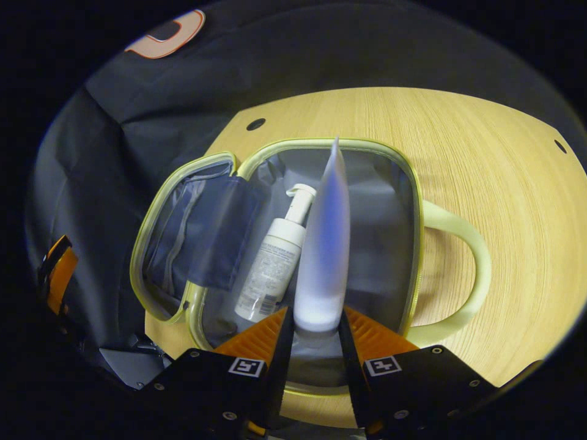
Looking at this photo, what's the depth of the spot at [241, 340]? A rough figure will do. 88 millimetres
The small suitcase seen at [415, 201] closer than the white pump bottle seen at [276, 256]? yes
how far apart the small suitcase seen at [415, 201] and the spot at [241, 340]
A rough figure will do. 180 millimetres
